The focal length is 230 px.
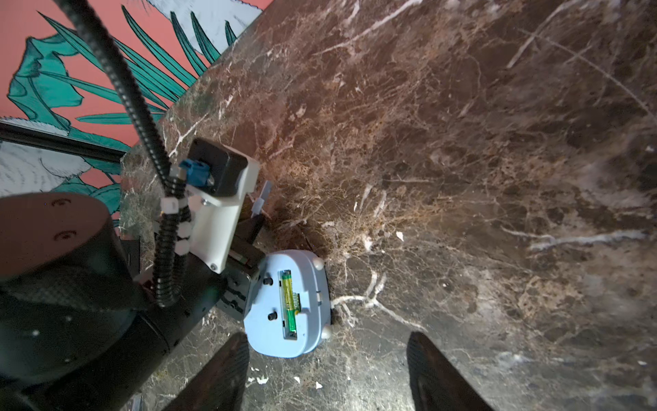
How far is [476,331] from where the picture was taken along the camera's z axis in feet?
0.53

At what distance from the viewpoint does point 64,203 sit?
107 mm

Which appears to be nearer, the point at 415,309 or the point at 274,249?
the point at 415,309

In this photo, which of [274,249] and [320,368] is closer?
[320,368]

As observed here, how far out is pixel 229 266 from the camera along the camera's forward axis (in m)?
0.18

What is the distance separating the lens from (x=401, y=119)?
8.08 inches

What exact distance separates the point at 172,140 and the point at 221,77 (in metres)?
0.18

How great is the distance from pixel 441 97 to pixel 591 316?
0.541ft

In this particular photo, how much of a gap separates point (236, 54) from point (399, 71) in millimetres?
281

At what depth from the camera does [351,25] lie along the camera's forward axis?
243 mm

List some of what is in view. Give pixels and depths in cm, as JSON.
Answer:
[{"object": "seated green battery", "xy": [289, 301], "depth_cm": 20.7}]

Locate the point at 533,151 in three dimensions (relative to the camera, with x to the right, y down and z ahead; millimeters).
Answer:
(138, -37, 153)

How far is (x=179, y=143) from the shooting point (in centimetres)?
45.2

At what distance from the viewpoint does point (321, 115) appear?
25.7 centimetres

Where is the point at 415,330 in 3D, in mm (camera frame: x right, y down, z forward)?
(72, 90, 185)

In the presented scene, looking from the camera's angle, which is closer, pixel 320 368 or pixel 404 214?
pixel 404 214

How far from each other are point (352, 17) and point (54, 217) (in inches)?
11.12

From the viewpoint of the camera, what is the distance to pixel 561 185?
0.14 metres
